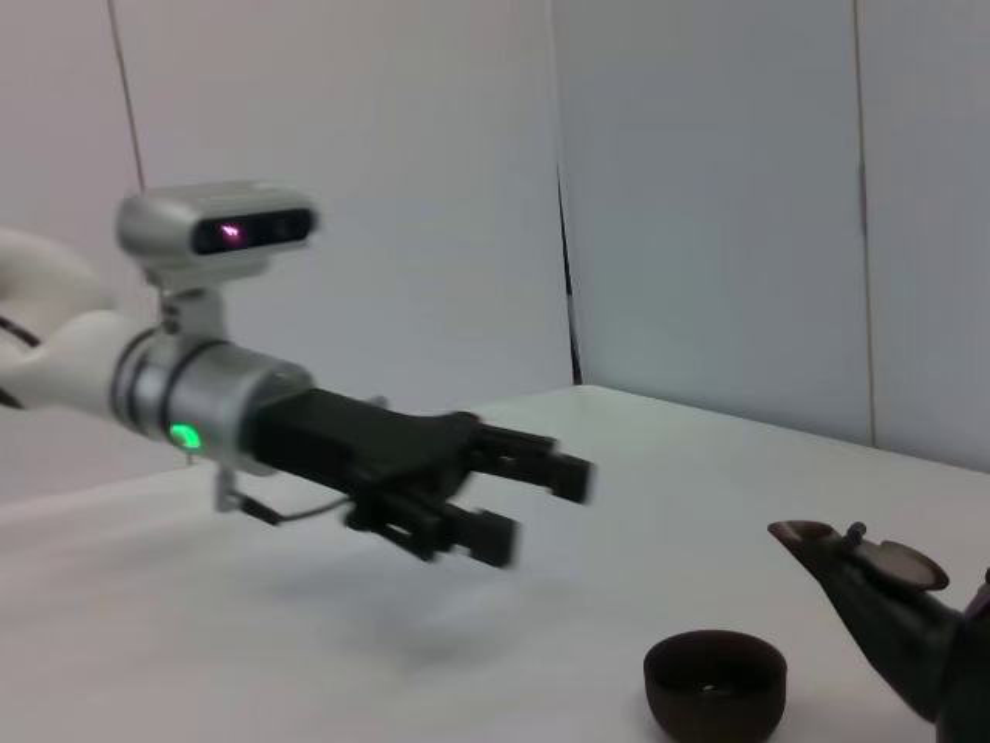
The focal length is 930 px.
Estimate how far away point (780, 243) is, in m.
0.721
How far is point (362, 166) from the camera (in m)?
0.849
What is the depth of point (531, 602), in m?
0.483
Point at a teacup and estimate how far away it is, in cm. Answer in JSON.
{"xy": [715, 681], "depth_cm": 37.8}
